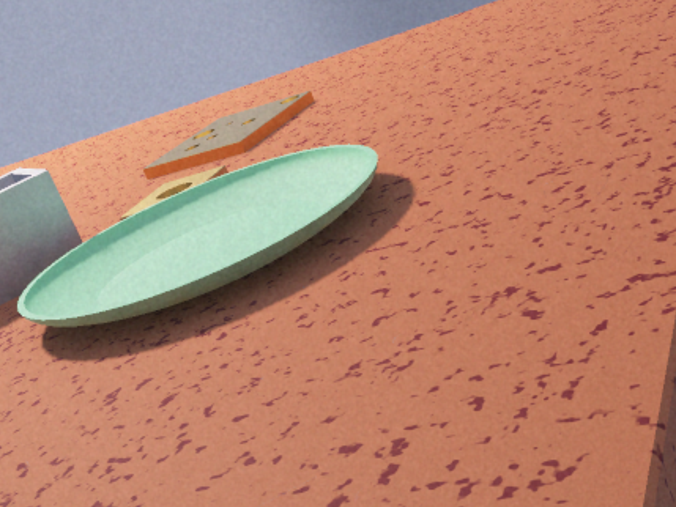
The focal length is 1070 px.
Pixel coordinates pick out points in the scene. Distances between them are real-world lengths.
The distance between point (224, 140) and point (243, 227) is 11 inches.
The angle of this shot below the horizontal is 17 degrees.
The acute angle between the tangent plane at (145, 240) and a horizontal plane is 19 degrees.
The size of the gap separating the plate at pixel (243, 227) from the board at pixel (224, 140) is 6 inches.
